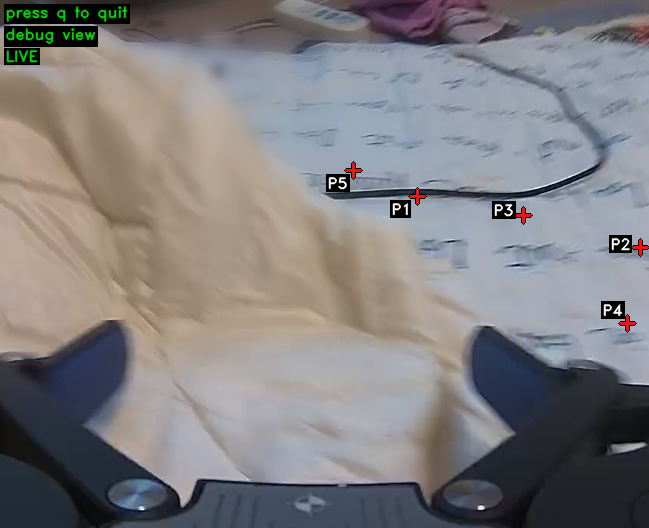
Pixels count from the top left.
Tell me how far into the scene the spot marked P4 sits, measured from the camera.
Approximately 251 mm.
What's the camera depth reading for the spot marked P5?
Approximately 376 mm.
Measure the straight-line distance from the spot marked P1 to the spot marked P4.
Approximately 152 mm.
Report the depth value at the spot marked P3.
Approximately 330 mm.
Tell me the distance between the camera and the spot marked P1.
Approximately 350 mm.
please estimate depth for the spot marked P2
Approximately 296 mm.
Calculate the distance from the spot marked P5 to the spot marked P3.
Approximately 116 mm.
